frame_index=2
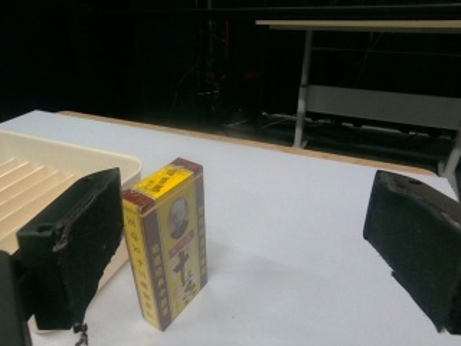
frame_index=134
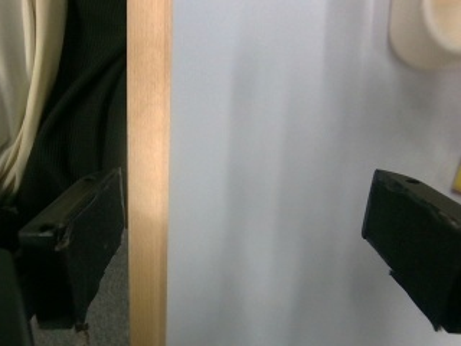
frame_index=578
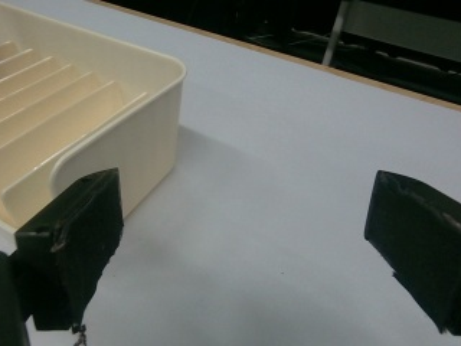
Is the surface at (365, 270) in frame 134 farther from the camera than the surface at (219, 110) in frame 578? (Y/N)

N

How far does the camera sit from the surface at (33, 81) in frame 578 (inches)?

9.7 inches

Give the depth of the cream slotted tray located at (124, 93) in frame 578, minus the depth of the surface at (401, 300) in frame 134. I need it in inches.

1.8 inches

